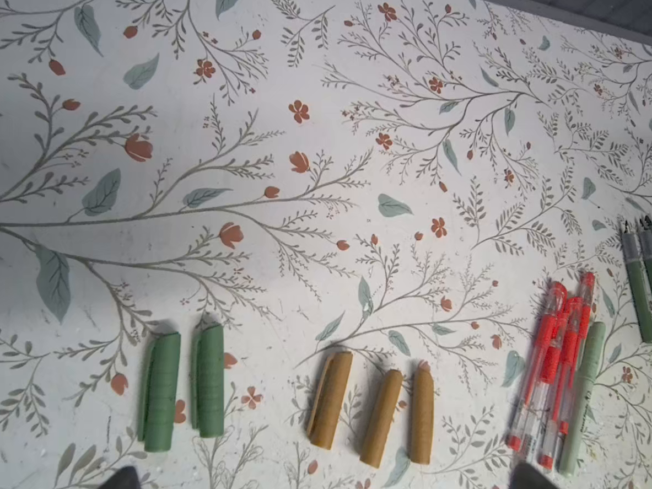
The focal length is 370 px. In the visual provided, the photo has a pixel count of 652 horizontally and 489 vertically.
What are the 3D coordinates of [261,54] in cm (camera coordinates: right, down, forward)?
(-4.8, -13.1, 28.7)

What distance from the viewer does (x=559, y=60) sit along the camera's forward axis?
0.450m

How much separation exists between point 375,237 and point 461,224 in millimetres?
88

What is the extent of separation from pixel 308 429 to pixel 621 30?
2.189ft

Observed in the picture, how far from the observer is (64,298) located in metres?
0.195

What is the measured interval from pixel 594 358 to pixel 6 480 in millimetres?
421

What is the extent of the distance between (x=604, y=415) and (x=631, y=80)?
1.364ft

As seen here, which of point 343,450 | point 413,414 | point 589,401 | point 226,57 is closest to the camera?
point 343,450

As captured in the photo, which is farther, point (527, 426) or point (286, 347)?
point (527, 426)

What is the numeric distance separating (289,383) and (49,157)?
185 millimetres

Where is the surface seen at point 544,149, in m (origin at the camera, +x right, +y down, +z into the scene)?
(0.226, -0.091, 0.395)

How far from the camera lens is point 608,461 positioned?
1.038ft

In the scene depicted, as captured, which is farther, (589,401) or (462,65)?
(462,65)

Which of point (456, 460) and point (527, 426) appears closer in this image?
point (456, 460)

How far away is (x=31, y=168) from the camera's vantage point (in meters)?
0.206

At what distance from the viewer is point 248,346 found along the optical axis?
0.738ft

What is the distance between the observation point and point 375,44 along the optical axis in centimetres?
33.7

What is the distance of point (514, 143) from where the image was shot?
379 mm

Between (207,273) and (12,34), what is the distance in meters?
0.170

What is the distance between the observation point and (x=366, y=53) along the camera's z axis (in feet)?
1.086

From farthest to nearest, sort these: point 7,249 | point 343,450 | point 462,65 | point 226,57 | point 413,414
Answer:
1. point 462,65
2. point 226,57
3. point 413,414
4. point 343,450
5. point 7,249

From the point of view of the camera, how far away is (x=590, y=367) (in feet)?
1.056

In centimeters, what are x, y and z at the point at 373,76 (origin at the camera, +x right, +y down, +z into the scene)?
(4.0, -13.2, 32.7)
